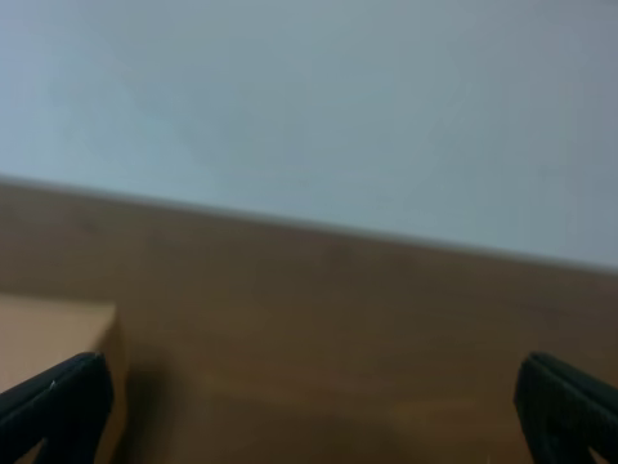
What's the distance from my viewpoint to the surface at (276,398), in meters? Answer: Looks like 0.334 meters.
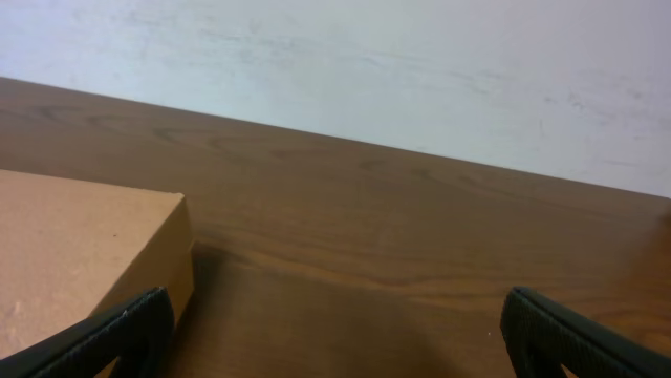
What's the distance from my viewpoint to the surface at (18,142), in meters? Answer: Looks like 0.450 meters.
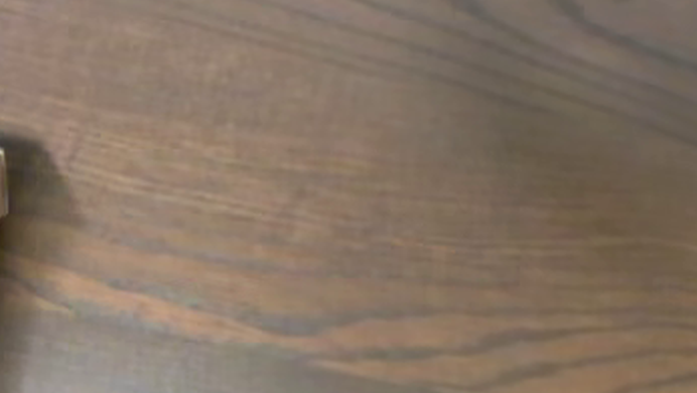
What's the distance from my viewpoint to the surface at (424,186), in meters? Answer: Looks like 0.414 meters.
